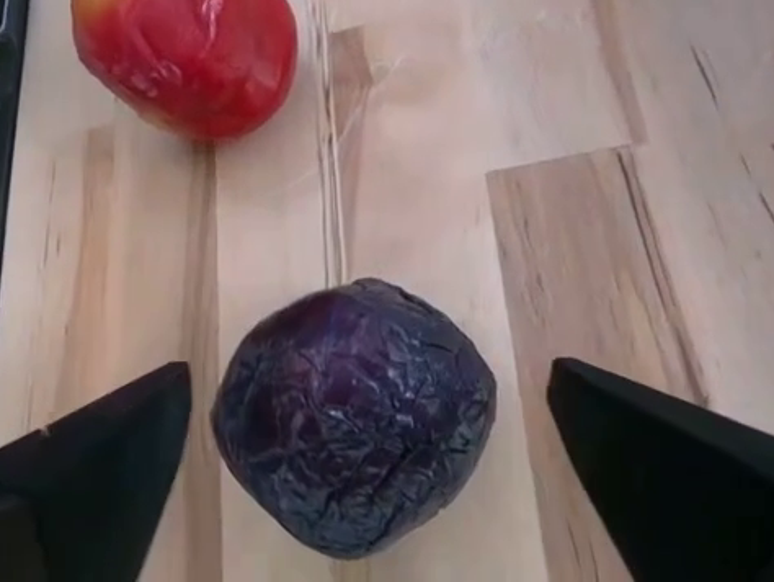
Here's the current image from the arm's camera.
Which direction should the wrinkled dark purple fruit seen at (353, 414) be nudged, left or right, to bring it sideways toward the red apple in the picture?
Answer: left
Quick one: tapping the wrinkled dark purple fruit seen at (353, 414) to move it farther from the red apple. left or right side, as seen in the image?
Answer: left
